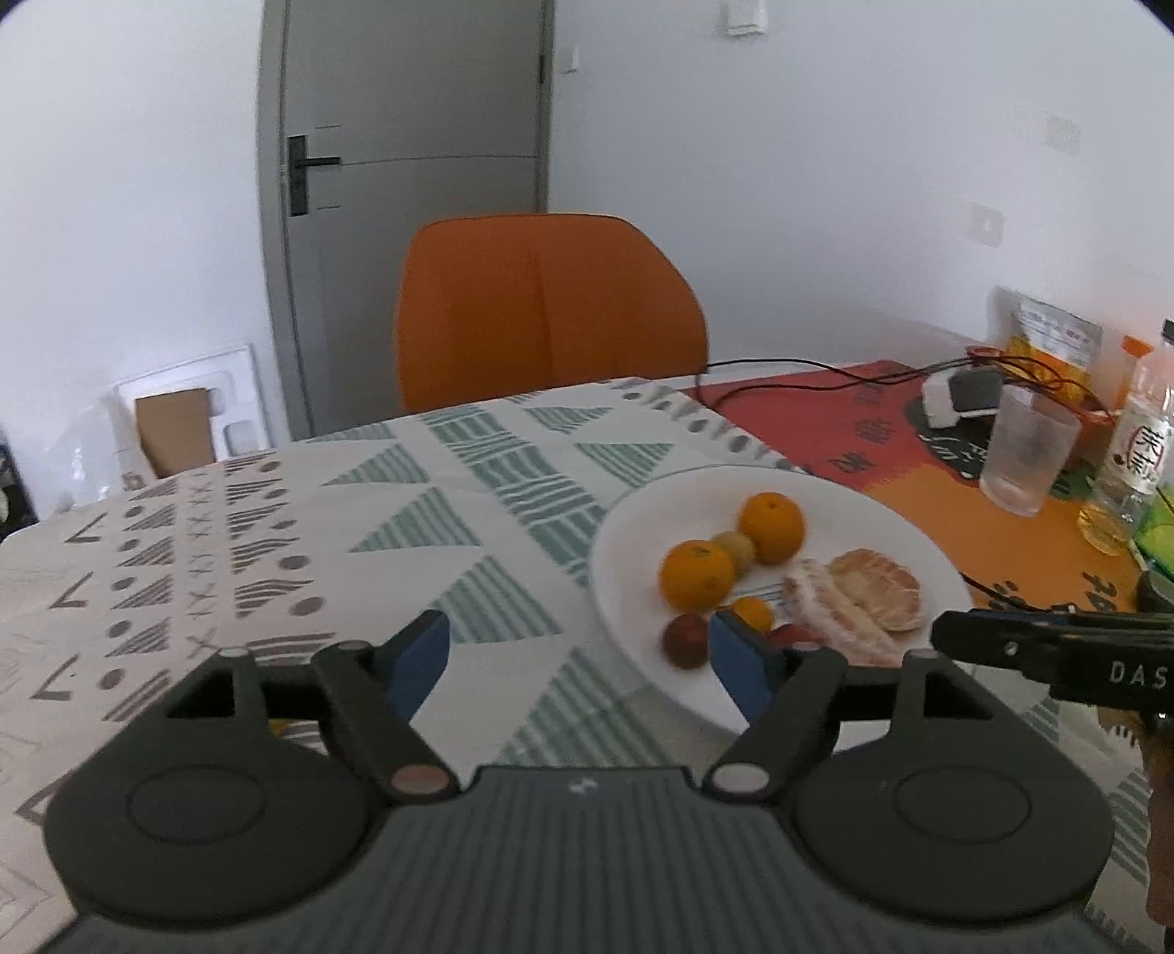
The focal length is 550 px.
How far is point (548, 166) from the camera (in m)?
1.520
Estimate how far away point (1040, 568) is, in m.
0.319
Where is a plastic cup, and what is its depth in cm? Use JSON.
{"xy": [1033, 439], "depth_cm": 35.1}
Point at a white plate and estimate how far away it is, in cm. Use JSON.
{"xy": [690, 505], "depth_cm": 31.9}
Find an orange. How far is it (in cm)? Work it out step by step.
Pixel: (698, 574)
Endpoints: (673, 606), (717, 547)
Apparent span = sqrt((717 - 673)**2 + (606 - 547)**2) = 74 px
Physical span ~ 3.7 cm
Depth = focal length * physical span / apparent span = 550 * 3.7 / 74 = 27.5 cm
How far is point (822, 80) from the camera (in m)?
0.681
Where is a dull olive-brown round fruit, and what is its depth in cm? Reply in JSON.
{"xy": [687, 637], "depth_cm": 23.6}
